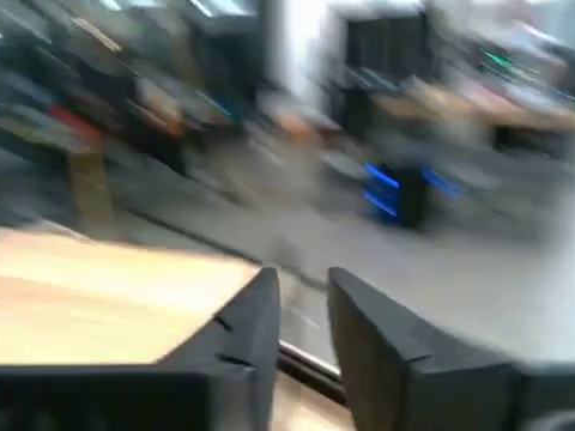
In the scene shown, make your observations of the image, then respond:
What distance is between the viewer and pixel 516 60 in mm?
2539

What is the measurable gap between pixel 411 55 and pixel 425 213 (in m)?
1.034

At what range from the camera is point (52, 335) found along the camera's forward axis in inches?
10.94

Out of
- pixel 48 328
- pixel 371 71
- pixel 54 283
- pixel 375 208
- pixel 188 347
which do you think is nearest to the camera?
pixel 188 347

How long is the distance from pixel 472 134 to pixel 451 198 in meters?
0.449

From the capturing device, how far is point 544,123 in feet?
8.146

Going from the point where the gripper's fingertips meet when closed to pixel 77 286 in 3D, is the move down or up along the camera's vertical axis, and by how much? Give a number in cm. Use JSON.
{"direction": "down", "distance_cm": 4.5}

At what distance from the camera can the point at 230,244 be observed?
7.920 feet

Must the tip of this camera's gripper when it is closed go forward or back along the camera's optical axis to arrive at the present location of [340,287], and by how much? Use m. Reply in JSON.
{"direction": "back", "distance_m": 0.018}

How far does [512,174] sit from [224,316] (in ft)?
10.368

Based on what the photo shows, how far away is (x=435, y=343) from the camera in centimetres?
6.5

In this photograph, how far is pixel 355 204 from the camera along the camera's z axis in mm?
3025

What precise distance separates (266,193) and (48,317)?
291.0cm

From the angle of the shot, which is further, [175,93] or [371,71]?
[175,93]

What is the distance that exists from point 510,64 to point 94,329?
292.2cm

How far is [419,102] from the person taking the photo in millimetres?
2582

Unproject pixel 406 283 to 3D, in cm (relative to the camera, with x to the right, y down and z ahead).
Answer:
(63.4, 36.2, 211.2)

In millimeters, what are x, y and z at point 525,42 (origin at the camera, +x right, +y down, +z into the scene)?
(1502, -1097, 2520)

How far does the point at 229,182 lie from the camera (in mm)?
3249

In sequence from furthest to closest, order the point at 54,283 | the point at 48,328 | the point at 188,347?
the point at 54,283 > the point at 48,328 > the point at 188,347

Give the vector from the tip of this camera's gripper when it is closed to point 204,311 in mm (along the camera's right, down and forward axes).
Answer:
(-72, 58, 199)

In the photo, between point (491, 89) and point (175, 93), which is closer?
point (491, 89)

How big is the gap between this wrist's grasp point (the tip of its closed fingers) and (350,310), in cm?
2.7

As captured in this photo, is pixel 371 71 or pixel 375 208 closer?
pixel 371 71

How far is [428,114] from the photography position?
2.604 m

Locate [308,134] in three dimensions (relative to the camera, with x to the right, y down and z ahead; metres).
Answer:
(0.158, -0.625, 3.031)

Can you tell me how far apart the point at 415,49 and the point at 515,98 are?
69.1 centimetres
